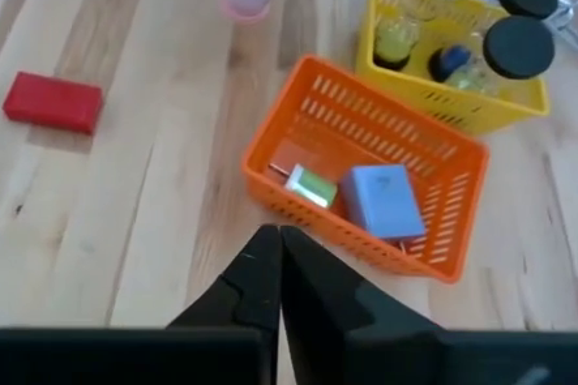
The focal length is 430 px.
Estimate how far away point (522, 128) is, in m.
0.398
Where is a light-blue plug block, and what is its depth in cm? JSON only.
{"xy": [376, 188], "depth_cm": 30.7}
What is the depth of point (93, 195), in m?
0.299
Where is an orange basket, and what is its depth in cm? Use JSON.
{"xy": [335, 128], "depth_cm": 35.1}
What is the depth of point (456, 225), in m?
0.286
